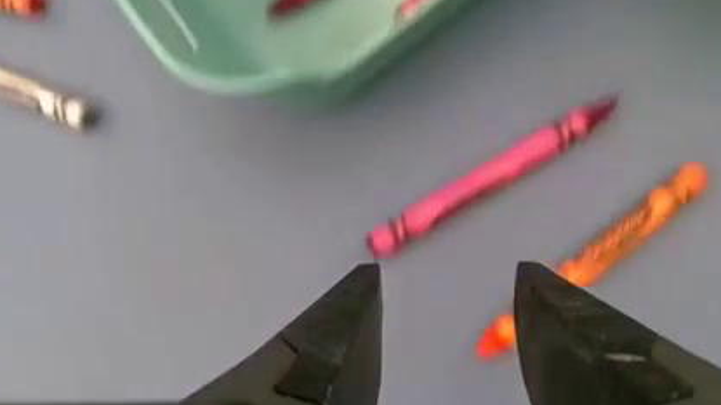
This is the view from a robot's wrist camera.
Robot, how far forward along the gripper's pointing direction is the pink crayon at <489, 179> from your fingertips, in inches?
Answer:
3in
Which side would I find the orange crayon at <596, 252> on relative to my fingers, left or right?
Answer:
right
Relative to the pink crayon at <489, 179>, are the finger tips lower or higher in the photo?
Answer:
lower
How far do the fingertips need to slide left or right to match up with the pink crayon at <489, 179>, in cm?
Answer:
right: 2cm
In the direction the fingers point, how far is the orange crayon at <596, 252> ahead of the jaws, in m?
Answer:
0.06m
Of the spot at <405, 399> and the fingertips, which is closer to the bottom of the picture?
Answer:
the spot at <405, 399>
